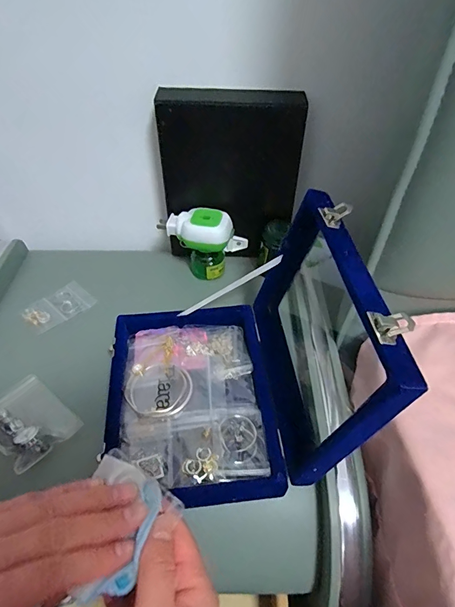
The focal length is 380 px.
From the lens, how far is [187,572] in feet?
0.71

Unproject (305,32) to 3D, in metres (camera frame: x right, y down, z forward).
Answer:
(0.082, -0.284, 0.416)

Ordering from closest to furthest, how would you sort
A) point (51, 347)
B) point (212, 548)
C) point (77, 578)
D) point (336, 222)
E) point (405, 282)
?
point (77, 578)
point (336, 222)
point (405, 282)
point (212, 548)
point (51, 347)

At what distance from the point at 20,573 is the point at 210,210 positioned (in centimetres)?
39.2

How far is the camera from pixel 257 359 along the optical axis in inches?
15.87

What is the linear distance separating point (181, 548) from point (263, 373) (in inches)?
7.49

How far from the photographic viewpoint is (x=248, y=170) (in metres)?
0.47

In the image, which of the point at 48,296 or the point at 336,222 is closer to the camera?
the point at 336,222

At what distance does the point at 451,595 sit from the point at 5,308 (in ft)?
1.69

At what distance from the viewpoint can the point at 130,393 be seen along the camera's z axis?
379 millimetres

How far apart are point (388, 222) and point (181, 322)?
24.2 centimetres

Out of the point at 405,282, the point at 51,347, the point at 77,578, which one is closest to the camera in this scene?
the point at 77,578

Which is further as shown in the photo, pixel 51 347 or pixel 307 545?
pixel 51 347

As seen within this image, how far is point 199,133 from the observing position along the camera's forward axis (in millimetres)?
440

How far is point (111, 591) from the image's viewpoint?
21.0cm

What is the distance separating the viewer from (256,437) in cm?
34.9

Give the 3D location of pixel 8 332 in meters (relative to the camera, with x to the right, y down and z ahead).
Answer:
(-0.258, 0.035, 0.456)

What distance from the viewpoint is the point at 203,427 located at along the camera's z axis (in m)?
0.35

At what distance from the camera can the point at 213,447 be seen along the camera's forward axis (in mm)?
338

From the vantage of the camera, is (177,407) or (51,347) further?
(51,347)

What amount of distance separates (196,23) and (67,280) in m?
0.33

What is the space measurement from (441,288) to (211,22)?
0.35m

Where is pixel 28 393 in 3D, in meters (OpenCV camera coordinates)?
(-0.204, 0.093, 0.395)
